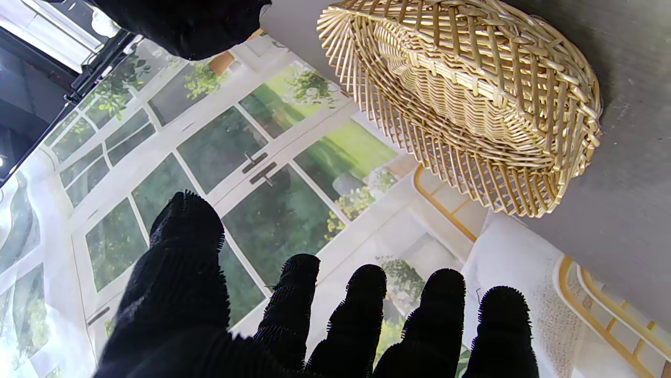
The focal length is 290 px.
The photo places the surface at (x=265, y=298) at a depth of 22.3 inches.
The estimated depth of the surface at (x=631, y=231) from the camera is 10.7 inches.
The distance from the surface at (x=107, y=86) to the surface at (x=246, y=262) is 36.5 inches.
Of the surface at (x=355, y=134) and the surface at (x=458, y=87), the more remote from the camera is the surface at (x=355, y=134).
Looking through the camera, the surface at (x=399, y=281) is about 20.0 inches away.
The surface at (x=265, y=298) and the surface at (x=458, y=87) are 19.1 inches apart.
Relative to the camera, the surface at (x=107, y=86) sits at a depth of 40.4 inches.
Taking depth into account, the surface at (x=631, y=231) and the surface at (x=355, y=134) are 18.8 inches apart.
